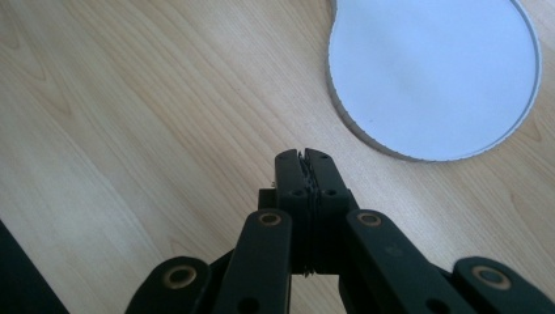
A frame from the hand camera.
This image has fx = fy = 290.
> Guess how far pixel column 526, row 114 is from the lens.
22.1cm.
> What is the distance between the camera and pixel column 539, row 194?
22.9cm.
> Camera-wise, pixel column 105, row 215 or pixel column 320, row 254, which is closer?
Pixel column 320, row 254.
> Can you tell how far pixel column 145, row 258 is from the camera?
23.2cm.
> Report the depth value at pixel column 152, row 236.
23.3cm.
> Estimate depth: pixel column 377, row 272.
5.4cm.
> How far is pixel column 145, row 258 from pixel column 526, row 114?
32.5cm.
